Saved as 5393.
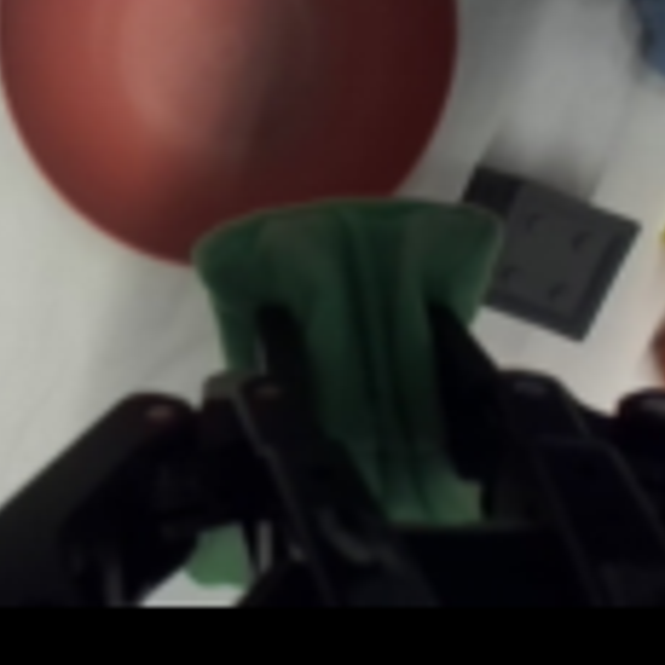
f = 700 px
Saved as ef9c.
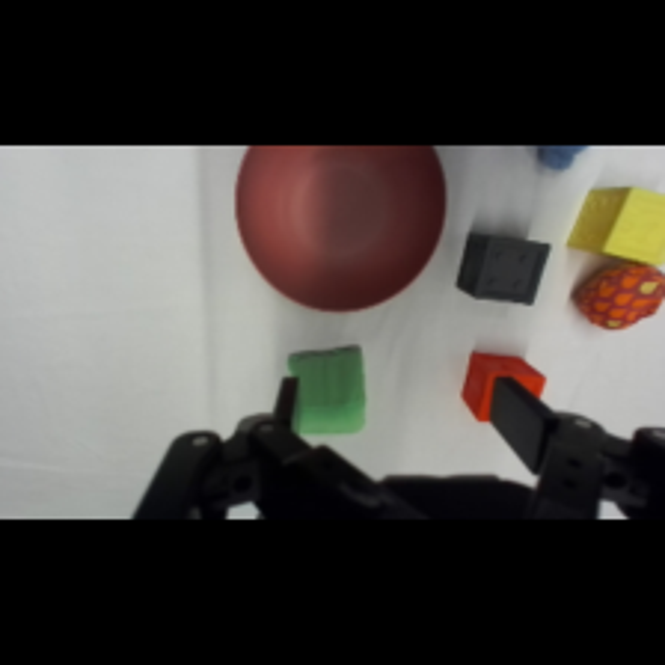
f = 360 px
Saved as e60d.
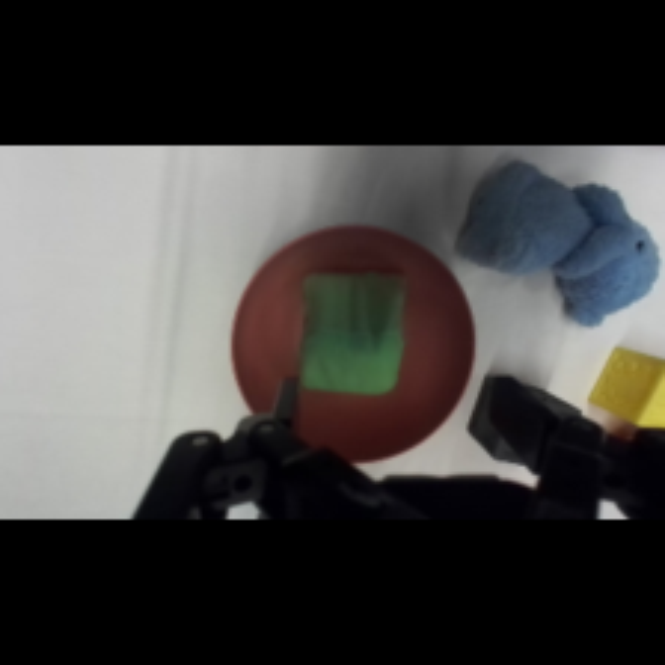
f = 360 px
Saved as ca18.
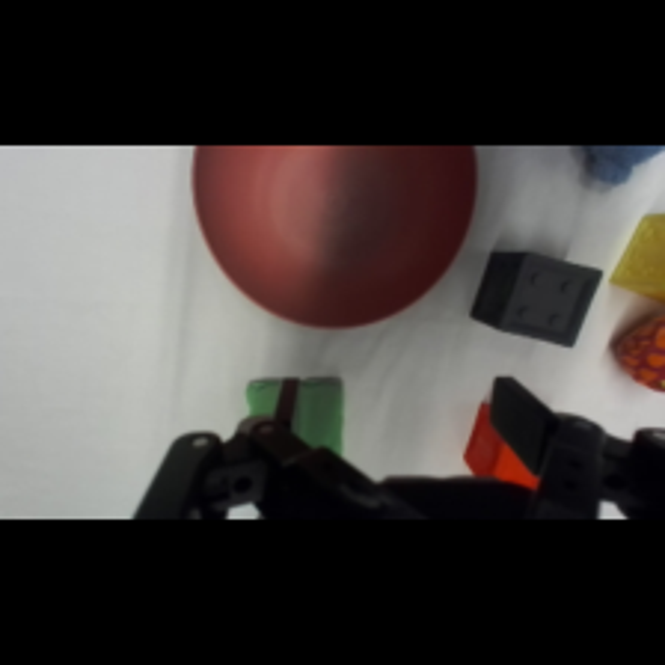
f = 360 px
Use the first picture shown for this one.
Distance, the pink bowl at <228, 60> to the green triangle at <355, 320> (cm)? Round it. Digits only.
21

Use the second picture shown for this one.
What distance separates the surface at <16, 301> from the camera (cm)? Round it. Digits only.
39

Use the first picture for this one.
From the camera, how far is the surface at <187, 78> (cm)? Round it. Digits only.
30

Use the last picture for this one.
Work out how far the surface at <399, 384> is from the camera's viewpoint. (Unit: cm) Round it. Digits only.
31

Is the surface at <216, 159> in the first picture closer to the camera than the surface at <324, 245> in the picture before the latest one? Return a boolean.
false

